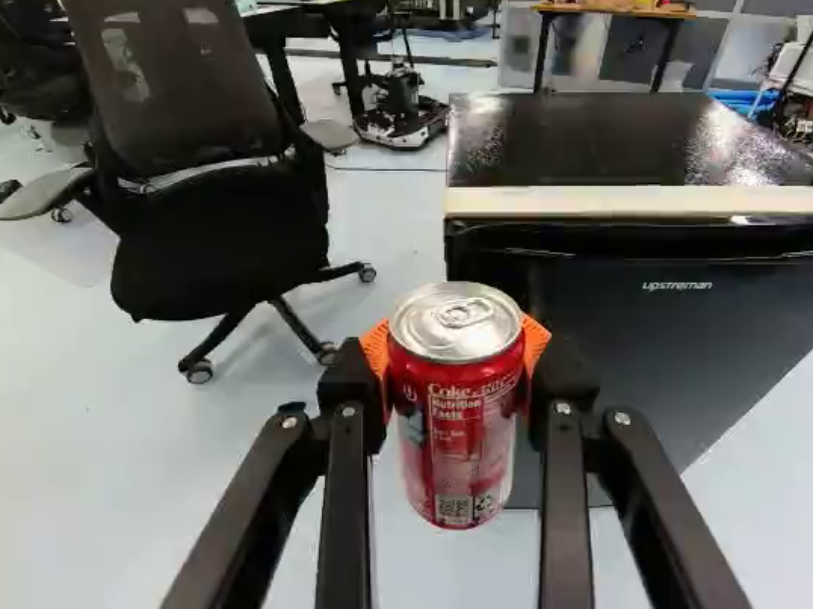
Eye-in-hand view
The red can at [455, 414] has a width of 5.2 cm.
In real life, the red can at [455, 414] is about 11.8 cm long.
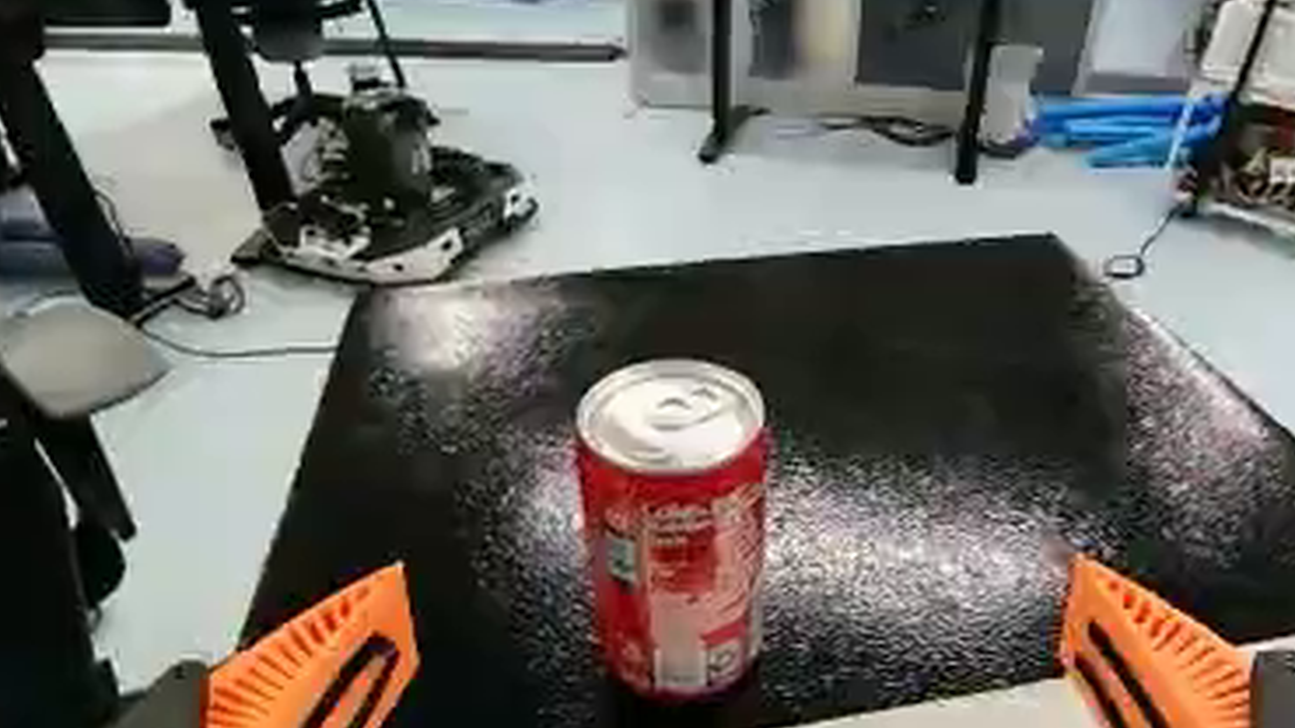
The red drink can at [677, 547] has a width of 5.4 cm.
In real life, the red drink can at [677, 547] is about 11.2 cm long.
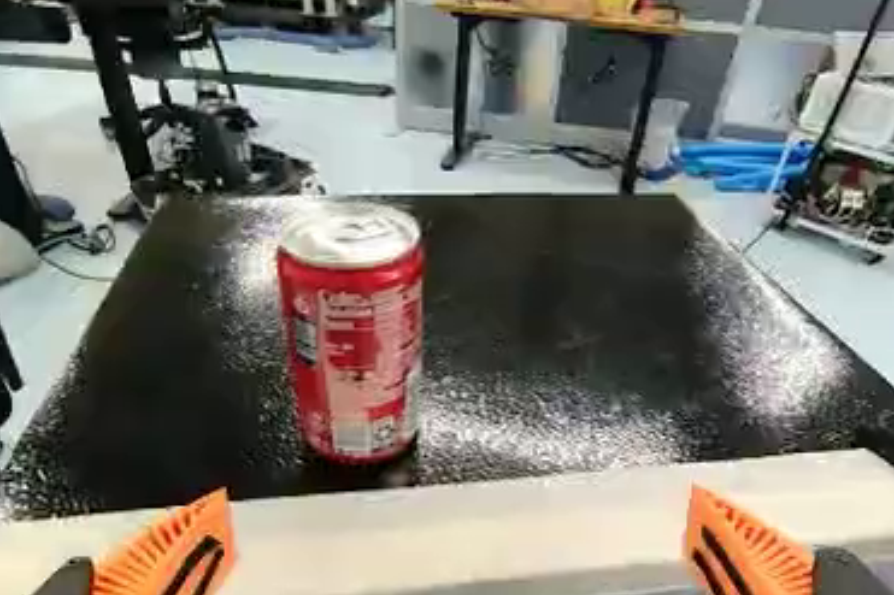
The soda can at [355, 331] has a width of 5.6 cm.
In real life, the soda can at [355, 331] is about 11.3 cm long.
